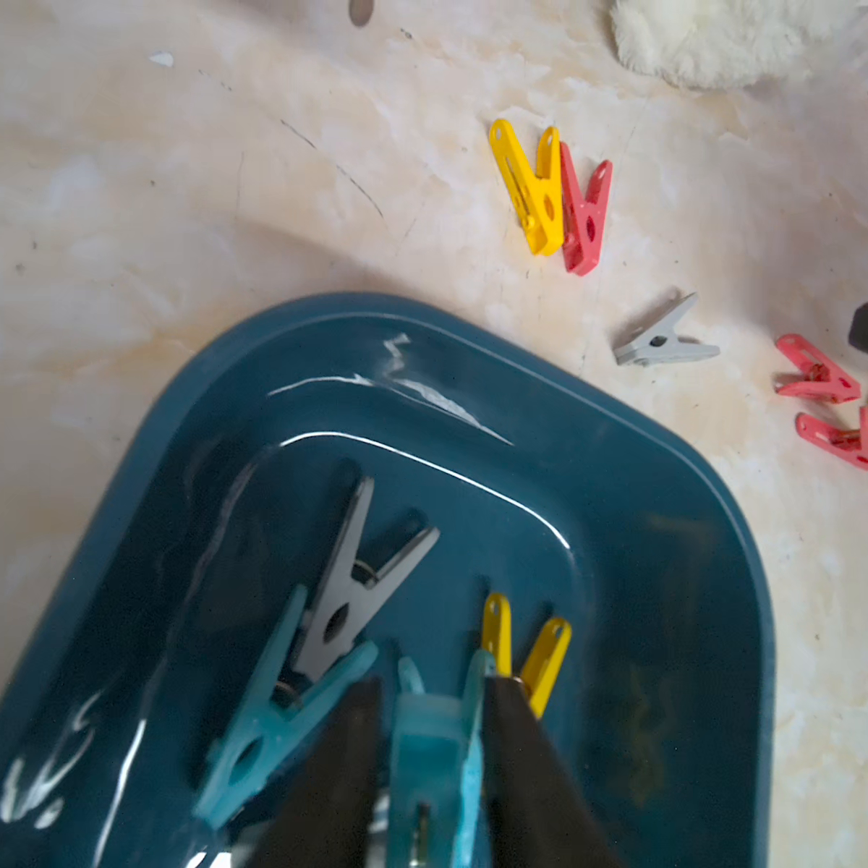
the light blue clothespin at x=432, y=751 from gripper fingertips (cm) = 1.4
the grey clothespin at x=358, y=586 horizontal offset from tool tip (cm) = left by 2.1
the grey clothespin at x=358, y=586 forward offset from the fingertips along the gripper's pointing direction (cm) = 4.7
